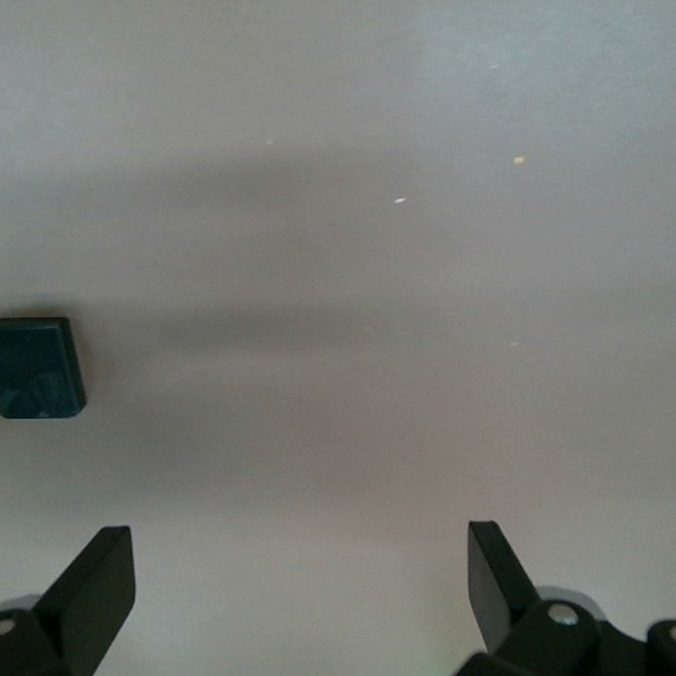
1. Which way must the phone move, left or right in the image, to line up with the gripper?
right
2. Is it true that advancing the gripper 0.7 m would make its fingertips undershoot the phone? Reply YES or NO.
NO
